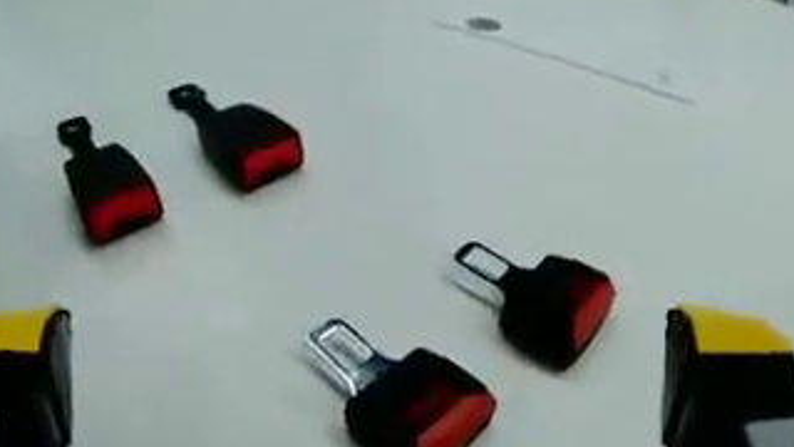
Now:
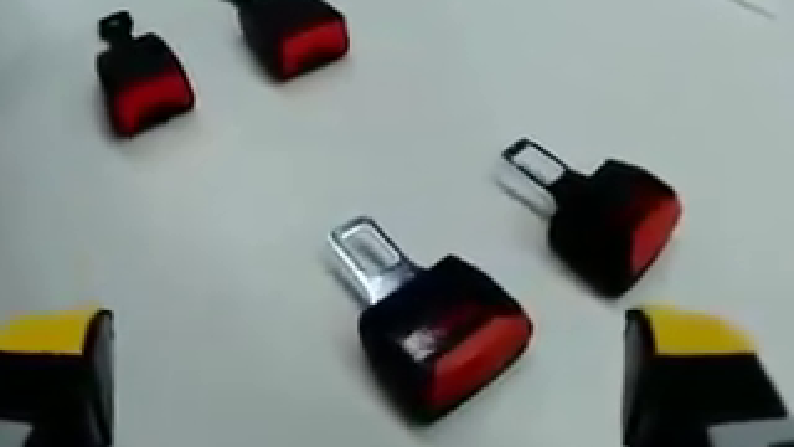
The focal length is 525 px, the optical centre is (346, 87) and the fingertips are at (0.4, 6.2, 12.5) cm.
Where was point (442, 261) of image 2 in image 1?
[412, 353]
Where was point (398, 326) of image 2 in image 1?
[380, 411]
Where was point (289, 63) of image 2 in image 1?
[249, 176]
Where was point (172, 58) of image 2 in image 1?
[139, 169]
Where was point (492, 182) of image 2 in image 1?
[445, 281]
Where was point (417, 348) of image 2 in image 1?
[400, 427]
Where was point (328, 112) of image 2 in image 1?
[290, 222]
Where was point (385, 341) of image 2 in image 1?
[370, 424]
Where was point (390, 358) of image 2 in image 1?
[375, 439]
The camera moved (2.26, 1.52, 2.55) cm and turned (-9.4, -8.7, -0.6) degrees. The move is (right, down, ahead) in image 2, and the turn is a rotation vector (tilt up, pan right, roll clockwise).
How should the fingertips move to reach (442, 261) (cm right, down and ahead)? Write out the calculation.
Match in image 1: (412, 353)
Lens distortion: large, but it mostly cancels out here
Corrected for the turn = (412, 353) rotated by (9.4, 8.7, 0.6) degrees = (486, 259)
Parallax in x = 486 - 442 = 44 px
Pixels from centre = 486 - 346 = 140 px
Depth = (focal length × move right - pixels from centre × move ahead) / parallax = (525 × 2.26 - 140 × 2.55) / 44 = (1186.5 - 357) / 44 = 829.5 / 44 = 18.9 cm
Right of the camera ≈ 3.7 cm
Down from the camera ≈ 6.6 cm
Offset = (right, down, depth) - fingertips = (3.7, 6.6, 18.9) - (0.4, 6.2, 12.5) = (3.3, 0.4, 6.4) cm
Would the fingertips close on that exact spot? no
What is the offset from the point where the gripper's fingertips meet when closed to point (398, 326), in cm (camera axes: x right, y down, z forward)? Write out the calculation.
Match in image 1: (380, 411)
Lens distortion: large, but it mostly cancels out here
Corrected for the turn = (380, 411) rotated by (9.4, 8.7, 0.6) degrees = (453, 308)
Parallax in x = 453 - 398 = 55 px
Pixels from centre = 453 - 346 = 107 px
Depth = (focal length × move right - pixels from centre × move ahead) / parallax = (525 × 2.26 - 107 × 2.55) / 55 = (1186.5 - 272.85) / 55 = 913.65 / 55 = 16.6 cm
Right of the camera ≈ 1.8 cm
Down from the camera ≈ 8.2 cm
Offset = (right, down, depth) - fingertips = (1.8, 8.2, 16.6) - (0.4, 6.2, 12.5) = (1.4, 2.0, 4.1) cm
Would the fingertips close on that exact spot? no
